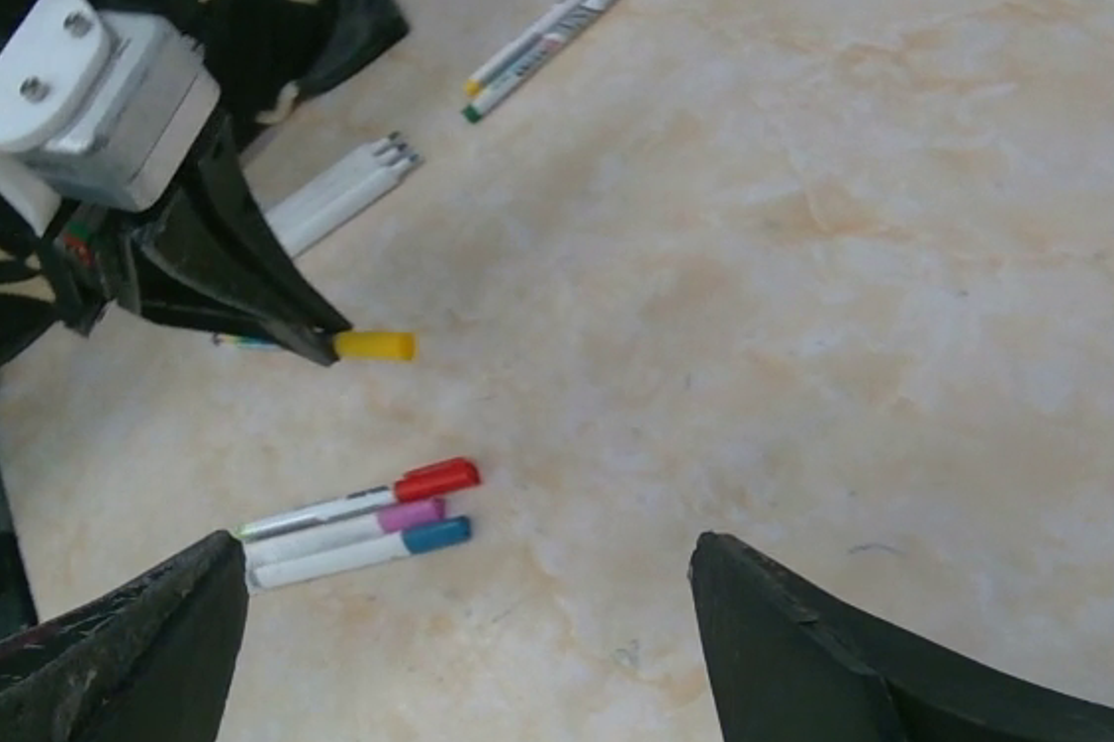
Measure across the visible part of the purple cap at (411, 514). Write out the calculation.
Real size: about 3.4 cm
Edges: (378, 523), (446, 506)
Size in pixels = sqrt((446 - 378)^2 + (523 - 506)^2) = 70 px
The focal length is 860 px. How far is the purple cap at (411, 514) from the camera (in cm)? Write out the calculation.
Depth = focal length * real size / size in pixels = 860 * 3.4 / 70 = 41.8 cm
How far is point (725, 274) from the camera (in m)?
0.383
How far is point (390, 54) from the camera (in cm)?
56.7
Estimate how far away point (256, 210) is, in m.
0.300
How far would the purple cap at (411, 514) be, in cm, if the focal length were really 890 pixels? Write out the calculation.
Depth = focal length * real size / size in pixels = 890 * 3.4 / 70 = 43.2 cm
